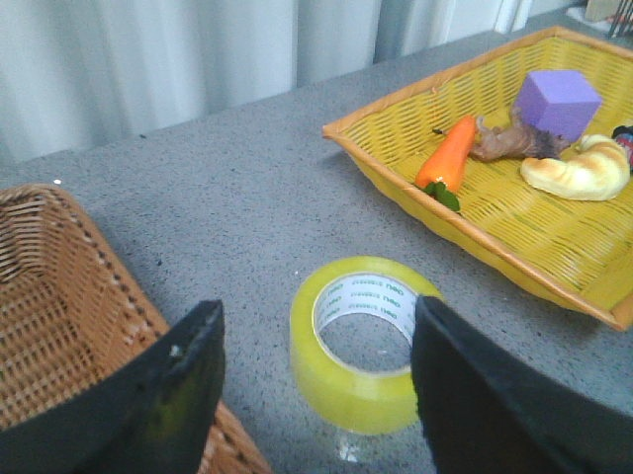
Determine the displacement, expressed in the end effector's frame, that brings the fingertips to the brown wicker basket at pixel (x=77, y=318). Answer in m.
Shift 0.163 meters to the left, 0.113 meters down and 0.199 meters forward.
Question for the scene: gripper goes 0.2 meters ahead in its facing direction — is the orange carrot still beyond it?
Yes.
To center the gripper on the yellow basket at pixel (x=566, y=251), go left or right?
The answer is right.
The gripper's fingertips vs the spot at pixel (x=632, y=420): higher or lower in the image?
The gripper's fingertips are higher in the image.
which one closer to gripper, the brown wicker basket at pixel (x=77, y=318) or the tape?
Looks like the tape.
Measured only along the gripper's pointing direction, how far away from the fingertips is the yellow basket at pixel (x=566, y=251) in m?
Approx. 0.292 meters.
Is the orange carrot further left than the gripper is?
No.
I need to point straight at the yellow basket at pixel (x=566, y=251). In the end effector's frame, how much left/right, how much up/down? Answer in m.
The in-plane displacement from the gripper axis to the yellow basket at pixel (x=566, y=251) amounts to 0.222 meters to the right and 0.107 meters down.
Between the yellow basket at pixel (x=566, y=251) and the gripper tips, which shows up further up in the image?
In the image, the yellow basket at pixel (x=566, y=251) appears further up.
